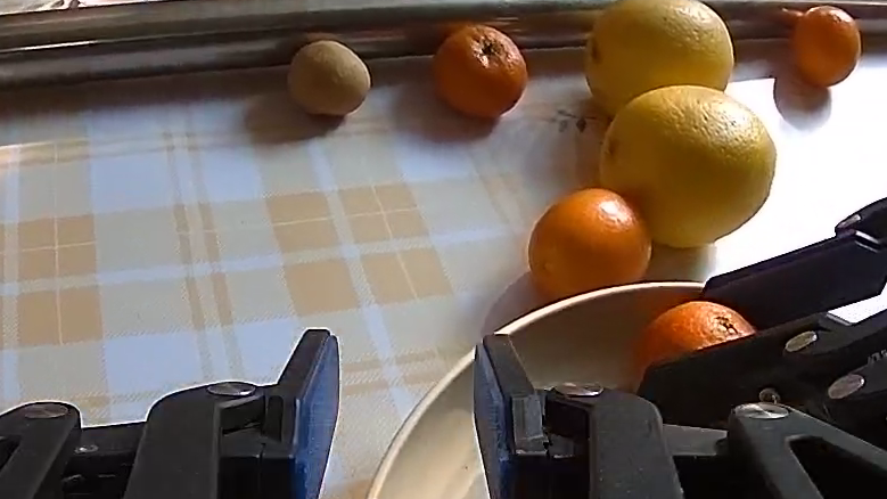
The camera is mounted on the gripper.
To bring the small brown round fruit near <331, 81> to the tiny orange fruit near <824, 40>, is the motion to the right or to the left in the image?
right
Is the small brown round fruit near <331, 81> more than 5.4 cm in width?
no
